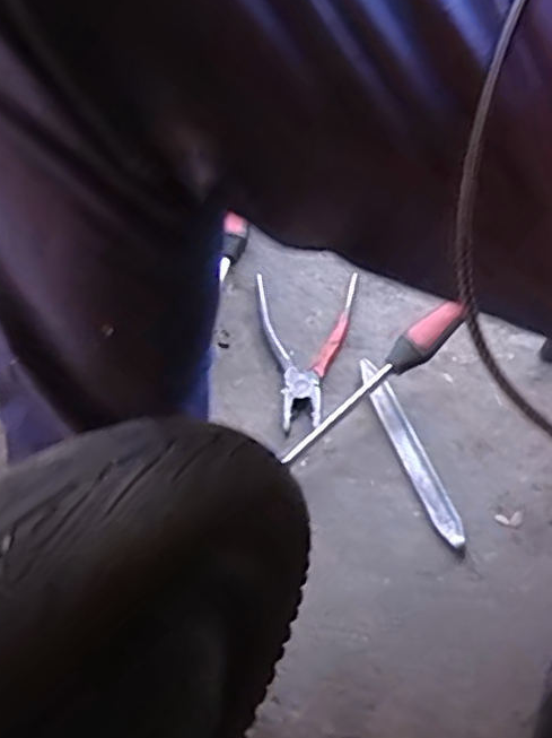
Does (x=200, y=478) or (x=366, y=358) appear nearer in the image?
(x=200, y=478)

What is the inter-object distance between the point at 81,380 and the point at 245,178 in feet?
0.451

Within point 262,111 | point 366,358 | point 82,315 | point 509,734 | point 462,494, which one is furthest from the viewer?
point 366,358

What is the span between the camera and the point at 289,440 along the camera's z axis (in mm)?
642

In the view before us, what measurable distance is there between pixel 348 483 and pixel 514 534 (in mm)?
136

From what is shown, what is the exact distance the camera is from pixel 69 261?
0.335m

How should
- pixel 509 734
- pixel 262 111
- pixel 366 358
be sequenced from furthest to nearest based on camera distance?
pixel 366 358 > pixel 509 734 > pixel 262 111

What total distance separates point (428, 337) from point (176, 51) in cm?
38.2

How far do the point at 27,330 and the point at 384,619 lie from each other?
343 mm

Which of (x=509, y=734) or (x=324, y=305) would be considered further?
(x=324, y=305)

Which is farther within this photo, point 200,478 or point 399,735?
point 399,735

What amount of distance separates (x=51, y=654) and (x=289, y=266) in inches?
20.97

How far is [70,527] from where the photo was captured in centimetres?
24.8

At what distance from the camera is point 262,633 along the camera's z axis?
0.441m

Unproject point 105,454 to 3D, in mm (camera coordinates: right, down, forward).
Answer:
(-62, 31, 273)

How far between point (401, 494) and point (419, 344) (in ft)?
0.406

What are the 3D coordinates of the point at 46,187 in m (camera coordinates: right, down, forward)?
(-0.094, -0.075, 0.308)

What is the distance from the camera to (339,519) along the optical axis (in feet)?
1.944

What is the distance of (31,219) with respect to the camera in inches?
12.83

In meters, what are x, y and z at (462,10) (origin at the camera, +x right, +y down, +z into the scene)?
(0.072, -0.137, 0.280)

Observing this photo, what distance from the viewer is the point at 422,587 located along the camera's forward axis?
22.21 inches

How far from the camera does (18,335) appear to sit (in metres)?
0.366

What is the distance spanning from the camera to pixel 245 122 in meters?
0.293
